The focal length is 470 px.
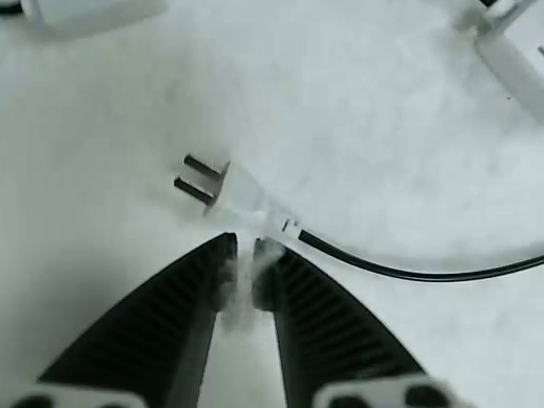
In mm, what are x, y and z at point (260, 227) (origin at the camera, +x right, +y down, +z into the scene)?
(-5, 9, 192)

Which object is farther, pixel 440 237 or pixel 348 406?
pixel 440 237

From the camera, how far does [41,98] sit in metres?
0.190

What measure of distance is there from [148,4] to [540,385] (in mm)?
220

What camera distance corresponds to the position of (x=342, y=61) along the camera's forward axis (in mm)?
190

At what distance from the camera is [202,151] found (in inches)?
7.55

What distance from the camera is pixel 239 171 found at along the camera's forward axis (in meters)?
0.191

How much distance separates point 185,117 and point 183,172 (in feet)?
0.073

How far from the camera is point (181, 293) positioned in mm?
109

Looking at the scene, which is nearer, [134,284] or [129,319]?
[129,319]

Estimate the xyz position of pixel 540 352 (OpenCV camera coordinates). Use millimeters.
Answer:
(109, 61, 195)

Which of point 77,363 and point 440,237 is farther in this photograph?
point 440,237

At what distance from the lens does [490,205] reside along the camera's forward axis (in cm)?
19.3

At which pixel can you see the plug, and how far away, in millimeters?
(231, 195), 186 millimeters

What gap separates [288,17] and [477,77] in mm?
80

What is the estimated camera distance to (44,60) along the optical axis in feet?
0.621

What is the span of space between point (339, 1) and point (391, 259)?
0.107 metres

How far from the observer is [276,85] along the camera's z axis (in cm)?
19.1
